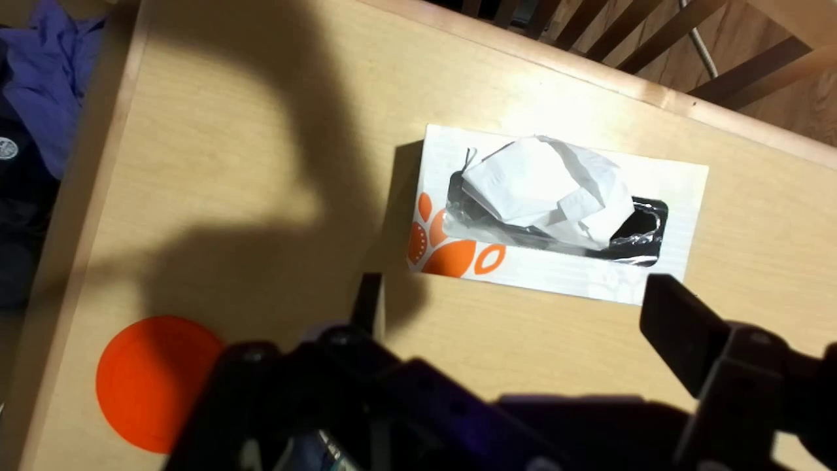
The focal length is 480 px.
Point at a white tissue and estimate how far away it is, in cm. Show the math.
Pixel: (545, 184)
Endpoints: (536, 227), (564, 142)
Size in pixels = √((564 - 536)² + (227 - 142)²) = 89 px
Real size ≈ 6.5 cm
Distance from the camera = focal length · real size / size in pixels = 480 · 6.5 / 89 = 35.1 cm
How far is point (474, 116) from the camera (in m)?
0.49
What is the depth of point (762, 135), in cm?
49.3
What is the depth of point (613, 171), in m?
0.34
